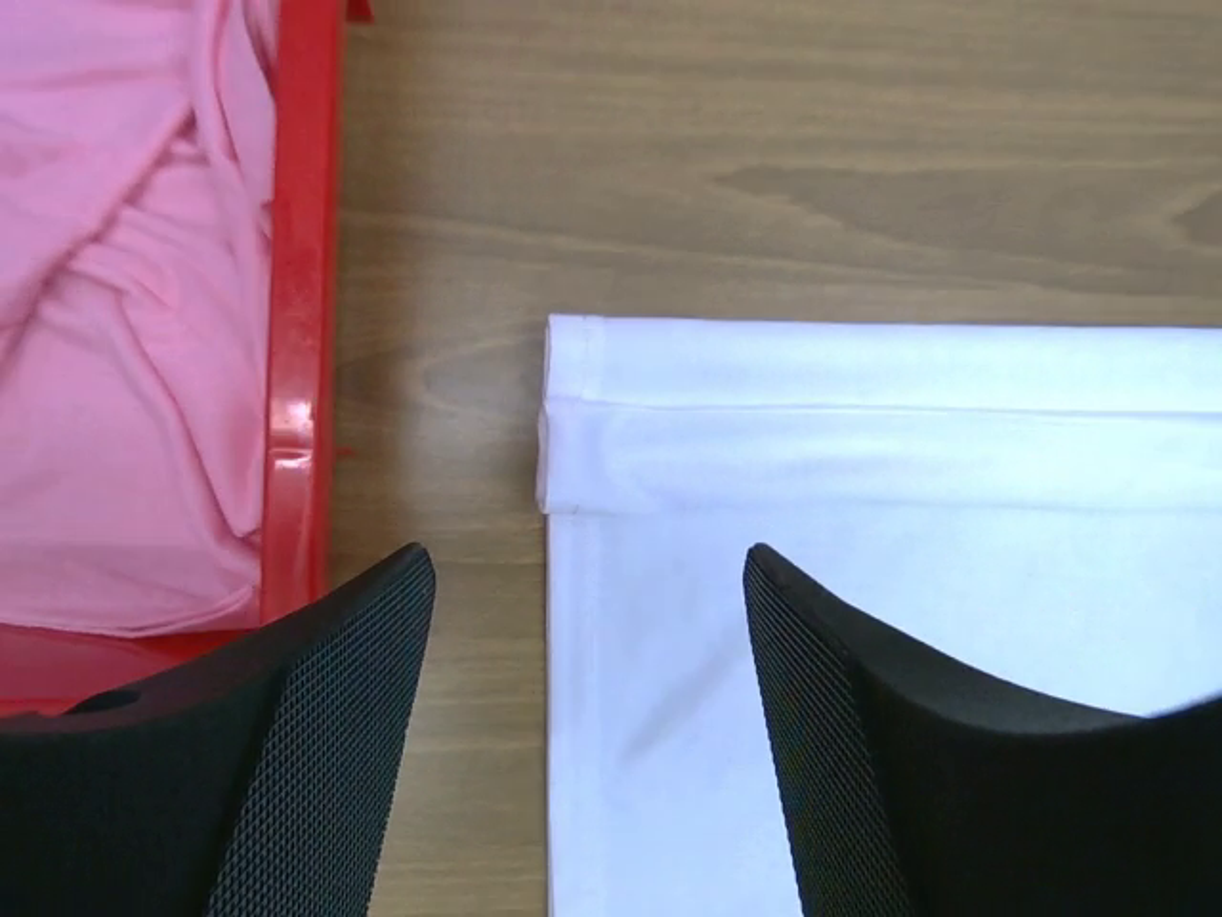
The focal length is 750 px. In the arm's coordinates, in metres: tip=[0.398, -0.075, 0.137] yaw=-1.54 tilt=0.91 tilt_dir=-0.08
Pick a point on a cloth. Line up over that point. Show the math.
Cloth: at (1003, 491)
Where the gripper would land: (552, 528)
Offset right in the picture ~ 0.172 m
Offset up in the picture ~ 0.013 m
Picture right, in the arm's axes = (cos(yaw), sin(yaw)) = (cos(-1.54), sin(-1.54)) = (0.031, -1.000)
Picture up, in the arm's axes = (-sin(yaw), cos(yaw)) = (1.000, 0.031)
Move = offset right * picture right + offset up * picture up = 0.172 * (0.031, -1.000) + 0.013 * (1.000, 0.031) = (0.018, -0.172) m
Goal = tip + move = (0.398, -0.075) + (0.018, -0.172) = (0.416, -0.247) m
Distance to move = sqrt(0.018**2 + (-0.172)**2) = 0.173 m
Lined up before the move (within 0.02 m)? 0.173 >= 0.02, so no
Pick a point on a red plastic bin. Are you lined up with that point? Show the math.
Red plastic bin: at (52, 669)
Where the gripper would land: (552, 528)
Offset right in the picture ~ -0.141 m
Offset up in the picture ~ -0.037 m
Picture right, in the arm's axes = (cos(yaw), sin(yaw)) = (cos(-1.54), sin(-1.54)) = (0.031, -1.000)
Picture up, in the arm's axes = (-sin(yaw), cos(yaw)) = (1.000, 0.031)
Move = offset right * picture right + offset up * picture up = -0.141 * (0.031, -1.000) + (-0.037) * (1.000, 0.031) = (-0.041, 0.140) m
Goal = tip + move = (0.398, -0.075) + (-0.041, 0.140) = (0.357, 0.065) m
Distance to move = sqrt((-0.041)**2 + 0.140**2) = 0.146 m
Lined up (within 0.02 m)? 0.146 >= 0.02, so no
